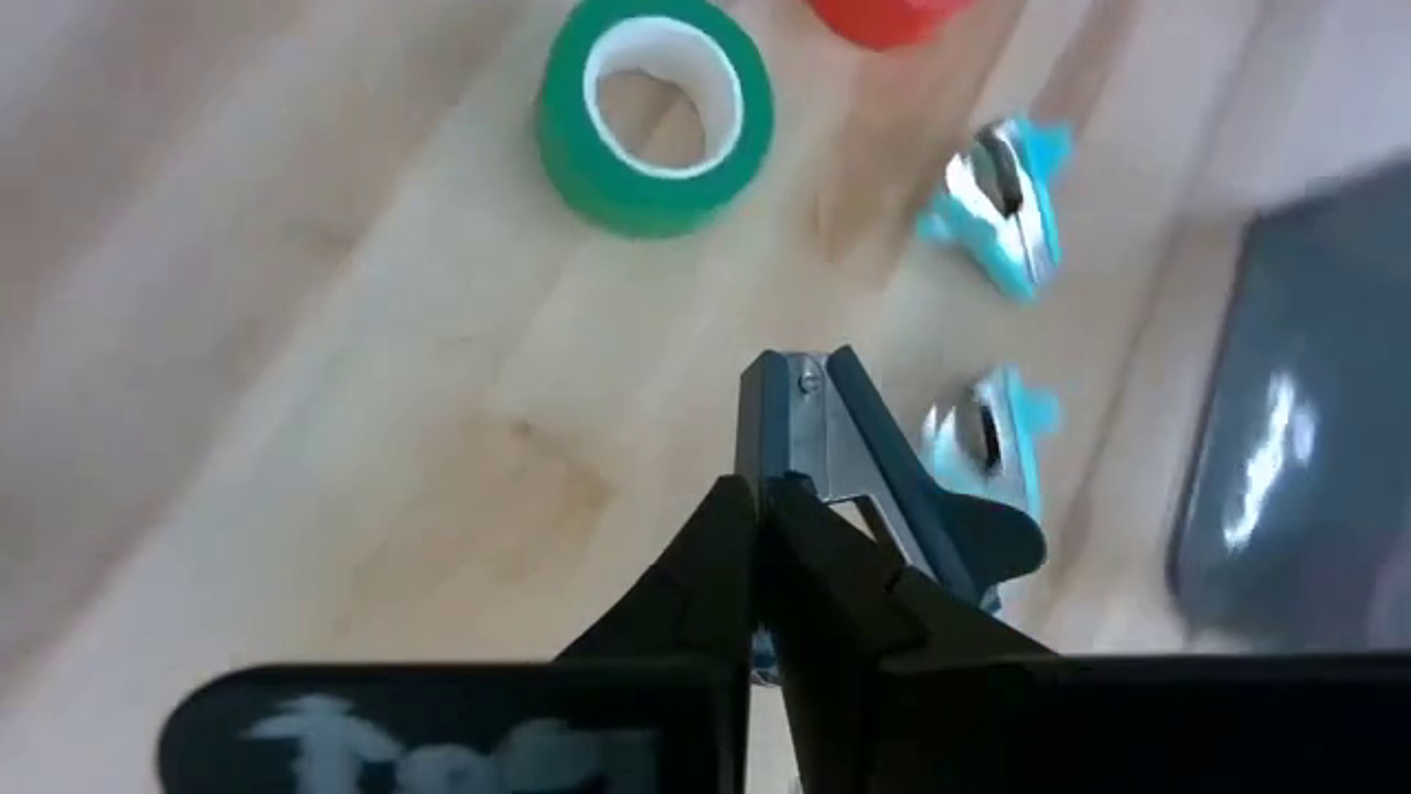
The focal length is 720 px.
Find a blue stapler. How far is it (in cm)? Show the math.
Location: (986, 217)
Endpoints: (979, 260), (1048, 127)
Apparent span = √((1048 - 979)² + (260 - 127)²) = 150 px
Real span ≈ 4.7 cm
Depth = focal length · real span / apparent span = 720 · 4.7 / 150 = 22.6 cm
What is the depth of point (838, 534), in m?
0.08
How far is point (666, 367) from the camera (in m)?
0.21
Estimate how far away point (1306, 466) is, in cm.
26.1
